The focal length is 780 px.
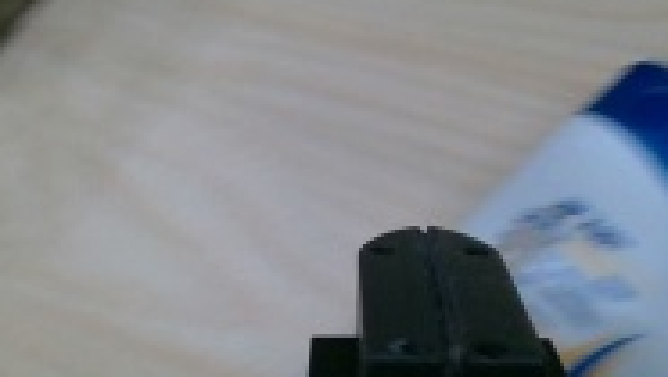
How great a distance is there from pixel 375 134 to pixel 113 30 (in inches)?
3.40

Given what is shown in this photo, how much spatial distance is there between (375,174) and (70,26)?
10.5 centimetres

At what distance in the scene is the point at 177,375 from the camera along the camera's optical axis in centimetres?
16.9

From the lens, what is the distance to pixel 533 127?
191mm

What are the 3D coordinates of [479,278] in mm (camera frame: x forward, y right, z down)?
(90, 17, 10)

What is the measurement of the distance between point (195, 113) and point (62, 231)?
0.149 feet

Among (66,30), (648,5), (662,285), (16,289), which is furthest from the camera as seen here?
(66,30)

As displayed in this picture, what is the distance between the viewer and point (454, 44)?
208 mm

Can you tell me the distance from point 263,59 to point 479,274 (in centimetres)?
13.7

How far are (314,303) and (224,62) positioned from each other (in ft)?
0.253

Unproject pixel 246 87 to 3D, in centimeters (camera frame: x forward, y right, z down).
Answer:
(21.0, -2.3, -2.7)

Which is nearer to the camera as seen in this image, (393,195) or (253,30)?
(393,195)

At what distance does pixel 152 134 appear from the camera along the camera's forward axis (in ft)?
0.674

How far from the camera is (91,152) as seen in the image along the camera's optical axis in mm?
205

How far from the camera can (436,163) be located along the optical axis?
190mm

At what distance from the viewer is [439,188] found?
0.610 ft

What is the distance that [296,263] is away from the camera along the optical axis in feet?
0.591

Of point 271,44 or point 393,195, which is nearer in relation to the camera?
point 393,195

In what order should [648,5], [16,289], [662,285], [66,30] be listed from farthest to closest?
[66,30] → [648,5] → [16,289] → [662,285]

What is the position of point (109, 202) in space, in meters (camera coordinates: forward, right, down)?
(0.196, -0.056, 0.004)

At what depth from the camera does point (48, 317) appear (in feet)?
0.594

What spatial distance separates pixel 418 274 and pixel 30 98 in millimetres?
161

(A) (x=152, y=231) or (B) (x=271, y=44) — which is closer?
(A) (x=152, y=231)
